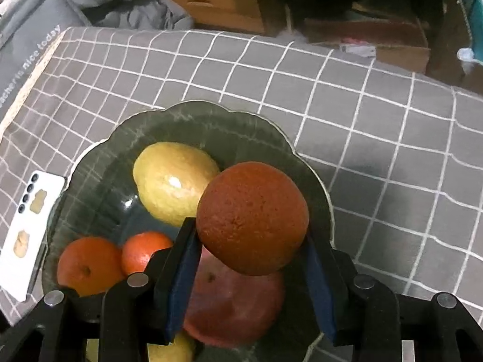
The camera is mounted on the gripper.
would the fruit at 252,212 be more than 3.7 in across nope
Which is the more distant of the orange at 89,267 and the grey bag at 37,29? the grey bag
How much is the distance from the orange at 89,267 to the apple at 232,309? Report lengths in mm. approximately 123 mm
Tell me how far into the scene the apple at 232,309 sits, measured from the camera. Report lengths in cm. approximately 13.8 cm
